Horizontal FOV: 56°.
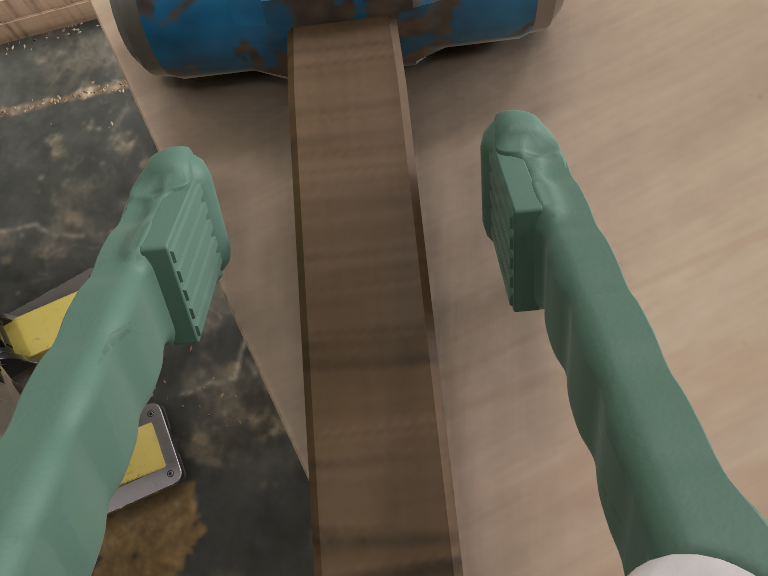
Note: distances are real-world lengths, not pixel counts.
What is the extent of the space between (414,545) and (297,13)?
132mm

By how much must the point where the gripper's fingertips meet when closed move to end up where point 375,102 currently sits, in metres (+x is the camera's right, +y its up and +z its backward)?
(0.006, 0.024, -0.004)

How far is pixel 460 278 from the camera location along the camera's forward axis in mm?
197

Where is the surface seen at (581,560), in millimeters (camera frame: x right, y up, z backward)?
(48, -66, -174)

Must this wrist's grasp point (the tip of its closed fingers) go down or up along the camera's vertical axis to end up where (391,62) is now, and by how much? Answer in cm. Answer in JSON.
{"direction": "up", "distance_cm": 3.4}

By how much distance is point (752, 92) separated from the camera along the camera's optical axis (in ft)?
0.676

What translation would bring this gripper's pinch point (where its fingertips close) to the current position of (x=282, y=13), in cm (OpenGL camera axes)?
(-1.8, 4.7, -0.8)

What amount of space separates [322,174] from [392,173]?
0.017 metres

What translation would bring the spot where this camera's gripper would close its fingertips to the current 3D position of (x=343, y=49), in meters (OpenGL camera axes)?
(-0.002, 0.039, -0.009)

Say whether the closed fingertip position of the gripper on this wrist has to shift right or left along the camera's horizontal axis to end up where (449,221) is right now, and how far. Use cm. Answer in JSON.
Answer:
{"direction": "right", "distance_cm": 2.7}

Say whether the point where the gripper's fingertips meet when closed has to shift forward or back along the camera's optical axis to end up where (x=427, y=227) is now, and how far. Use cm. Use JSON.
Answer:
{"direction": "forward", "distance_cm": 2.7}

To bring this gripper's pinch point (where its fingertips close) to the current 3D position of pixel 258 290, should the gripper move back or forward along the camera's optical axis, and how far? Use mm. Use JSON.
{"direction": "forward", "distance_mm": 25}

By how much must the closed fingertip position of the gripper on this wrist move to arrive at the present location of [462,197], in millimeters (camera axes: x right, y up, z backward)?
(31, 3, -28)

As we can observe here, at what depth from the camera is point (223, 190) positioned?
21.0 cm

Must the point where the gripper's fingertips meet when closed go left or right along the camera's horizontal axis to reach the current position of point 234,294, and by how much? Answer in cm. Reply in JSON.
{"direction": "left", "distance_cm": 3.4}

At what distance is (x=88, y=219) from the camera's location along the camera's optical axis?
1007mm

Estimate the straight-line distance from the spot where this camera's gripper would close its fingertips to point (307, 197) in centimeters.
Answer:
1.0

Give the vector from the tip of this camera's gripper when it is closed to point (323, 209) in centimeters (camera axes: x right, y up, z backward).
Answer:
(-0.6, -0.4, 0.2)

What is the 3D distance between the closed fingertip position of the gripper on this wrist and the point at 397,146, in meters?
0.017

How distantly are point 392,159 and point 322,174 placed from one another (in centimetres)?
1.8
